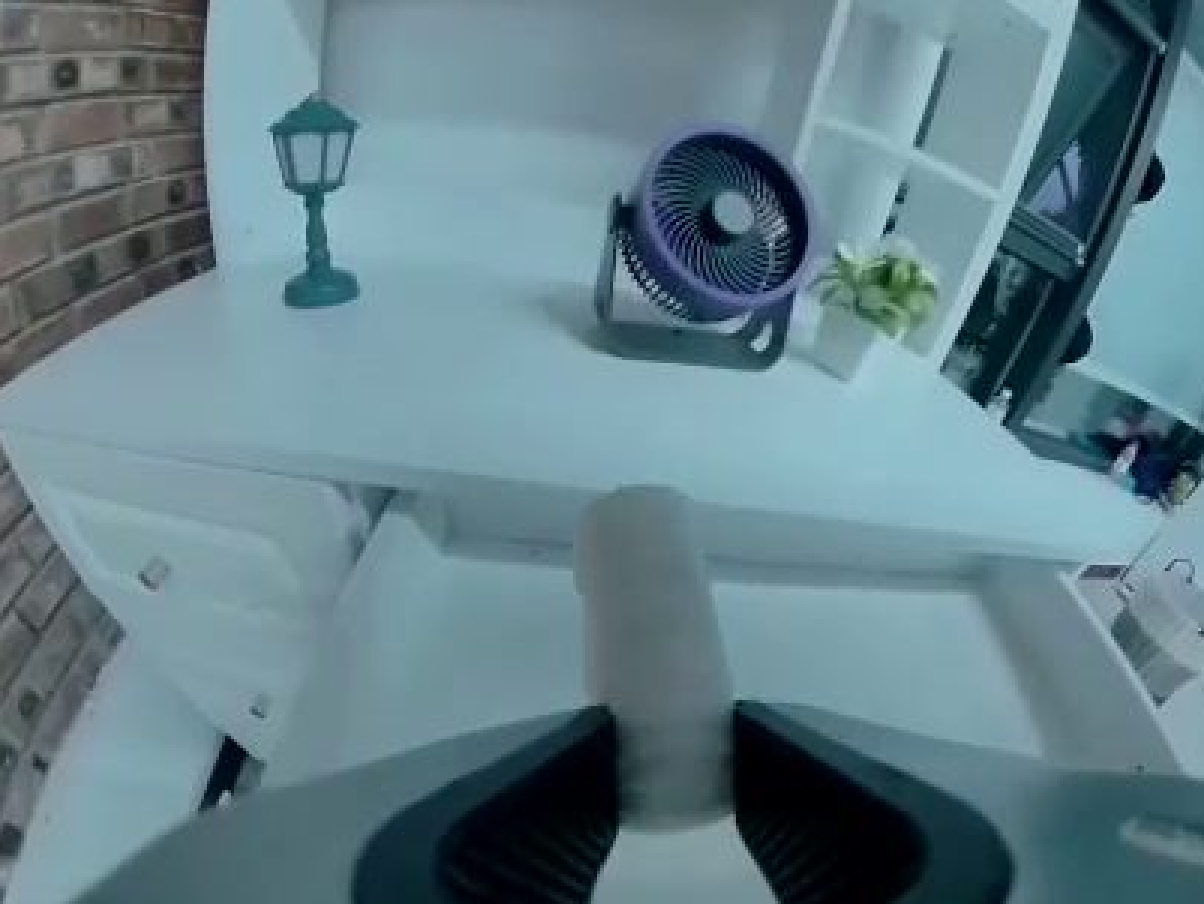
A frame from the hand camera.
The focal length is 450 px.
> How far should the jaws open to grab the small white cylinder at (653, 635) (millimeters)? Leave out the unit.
33
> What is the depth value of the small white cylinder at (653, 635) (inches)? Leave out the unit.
4.0
